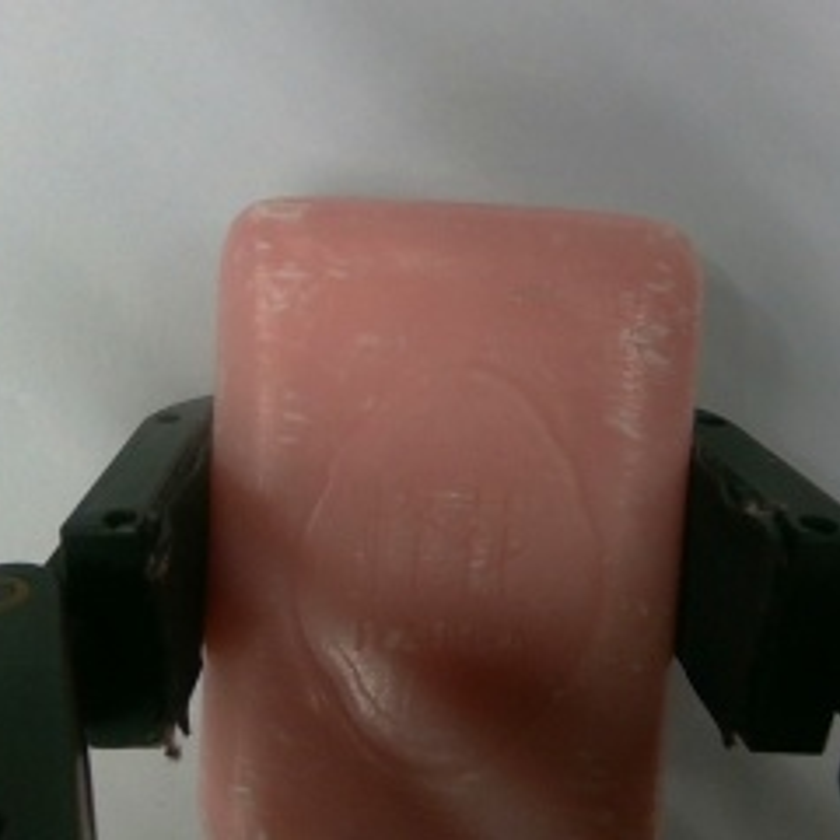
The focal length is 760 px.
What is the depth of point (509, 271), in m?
0.070
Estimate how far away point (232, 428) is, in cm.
7.2
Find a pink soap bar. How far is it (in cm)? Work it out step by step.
Position in the image: (453, 397)
Endpoints: (215, 516), (680, 534)
Size in pixels = sqrt((680 - 215)^2 + (534 - 516)^2) = 465 px
Physical size ≈ 4.5 cm
Depth = focal length * physical size / size in pixels = 760 * 4.5 / 465 = 7.4 cm
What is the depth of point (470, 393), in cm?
7.0
